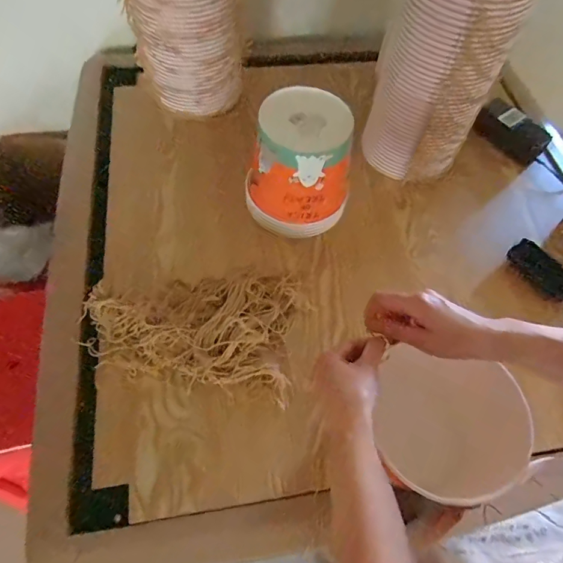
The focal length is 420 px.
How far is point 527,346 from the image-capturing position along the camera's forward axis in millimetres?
392

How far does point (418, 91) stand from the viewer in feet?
2.009

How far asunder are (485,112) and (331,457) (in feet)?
2.156

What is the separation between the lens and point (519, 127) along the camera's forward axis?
767 mm

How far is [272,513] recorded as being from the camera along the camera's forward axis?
48.5cm

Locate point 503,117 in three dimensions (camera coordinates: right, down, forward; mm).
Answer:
(418, -308, 782)

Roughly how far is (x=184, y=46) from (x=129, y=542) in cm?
70.0

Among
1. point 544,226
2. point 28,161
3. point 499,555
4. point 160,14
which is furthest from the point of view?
point 28,161

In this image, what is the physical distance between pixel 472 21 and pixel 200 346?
52.4 centimetres

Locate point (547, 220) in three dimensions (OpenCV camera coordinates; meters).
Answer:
(0.481, -0.110, 0.751)

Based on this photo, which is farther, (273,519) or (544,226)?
(544,226)

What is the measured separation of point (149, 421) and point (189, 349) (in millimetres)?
102

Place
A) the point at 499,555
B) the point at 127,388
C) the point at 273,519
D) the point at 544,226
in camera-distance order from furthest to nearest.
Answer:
the point at 544,226
the point at 127,388
the point at 273,519
the point at 499,555

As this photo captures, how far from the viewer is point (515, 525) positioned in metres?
0.297

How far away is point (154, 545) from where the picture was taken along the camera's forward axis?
46.1 centimetres

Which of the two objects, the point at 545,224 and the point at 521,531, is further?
the point at 545,224

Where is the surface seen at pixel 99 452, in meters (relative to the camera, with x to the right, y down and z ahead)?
(-0.221, 0.208, 0.506)

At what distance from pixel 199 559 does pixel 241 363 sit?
221 millimetres

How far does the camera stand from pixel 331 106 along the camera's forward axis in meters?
0.573

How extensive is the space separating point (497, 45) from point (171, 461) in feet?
2.176

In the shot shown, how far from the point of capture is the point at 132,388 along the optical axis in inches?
21.09

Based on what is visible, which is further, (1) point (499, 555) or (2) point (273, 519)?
(2) point (273, 519)

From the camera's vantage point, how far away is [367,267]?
671 millimetres
